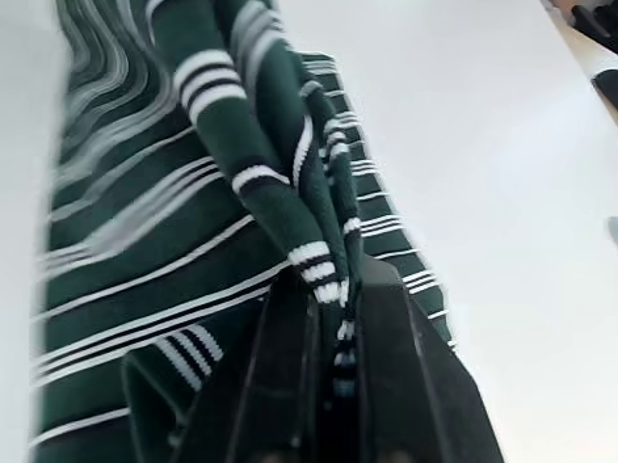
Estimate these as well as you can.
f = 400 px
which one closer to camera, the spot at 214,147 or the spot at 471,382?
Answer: The spot at 471,382.
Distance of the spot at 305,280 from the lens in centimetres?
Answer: 7.2 centimetres.
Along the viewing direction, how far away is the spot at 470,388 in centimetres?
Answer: 5.8 centimetres.
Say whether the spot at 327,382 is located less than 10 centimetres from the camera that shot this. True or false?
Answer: True.
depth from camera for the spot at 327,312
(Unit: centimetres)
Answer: 7.0 centimetres.
